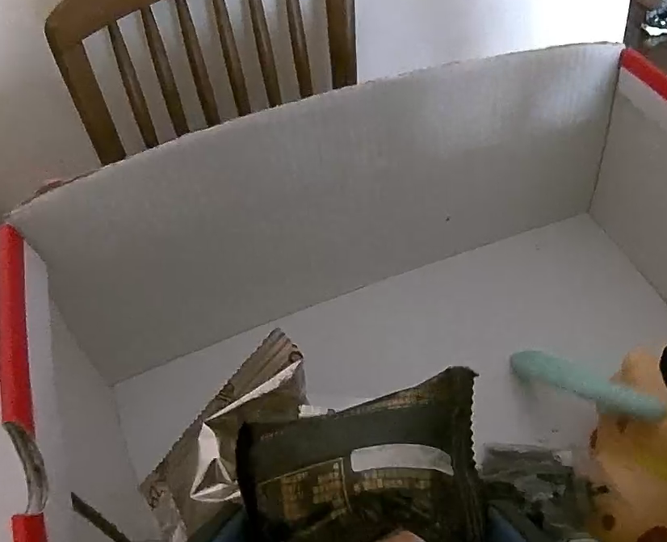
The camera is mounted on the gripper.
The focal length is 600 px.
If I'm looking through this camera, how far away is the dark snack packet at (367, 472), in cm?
13.2 centimetres

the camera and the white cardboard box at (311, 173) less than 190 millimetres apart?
No

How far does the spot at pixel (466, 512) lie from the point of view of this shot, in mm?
127 millimetres

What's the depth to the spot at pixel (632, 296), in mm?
279 millimetres

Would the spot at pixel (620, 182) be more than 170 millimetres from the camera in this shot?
Yes

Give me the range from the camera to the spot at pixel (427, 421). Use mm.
143 millimetres

